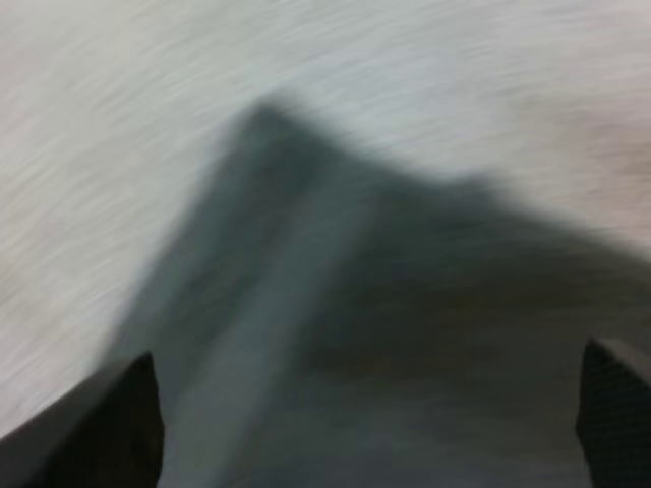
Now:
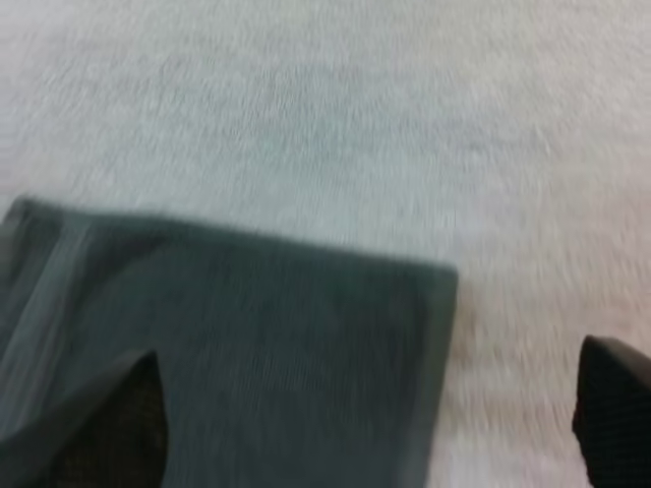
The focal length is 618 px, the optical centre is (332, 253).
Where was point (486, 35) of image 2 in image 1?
out of view
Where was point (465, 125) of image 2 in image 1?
out of view
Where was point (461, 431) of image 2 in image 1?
out of view
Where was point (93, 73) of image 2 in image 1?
out of view
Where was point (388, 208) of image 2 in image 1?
out of view
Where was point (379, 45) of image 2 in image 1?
out of view
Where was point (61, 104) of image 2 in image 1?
out of view
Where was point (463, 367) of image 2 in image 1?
out of view
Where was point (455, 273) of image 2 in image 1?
out of view
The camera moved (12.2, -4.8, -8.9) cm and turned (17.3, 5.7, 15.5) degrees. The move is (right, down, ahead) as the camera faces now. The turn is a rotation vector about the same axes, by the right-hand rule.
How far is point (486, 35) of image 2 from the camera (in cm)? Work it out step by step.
Same point in image 1: out of view, so can't triangulate
Depth by eye: about 35.1 cm
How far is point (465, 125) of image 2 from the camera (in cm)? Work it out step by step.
Same point in image 1: out of view, so can't triangulate
Depth by eye: about 33.9 cm
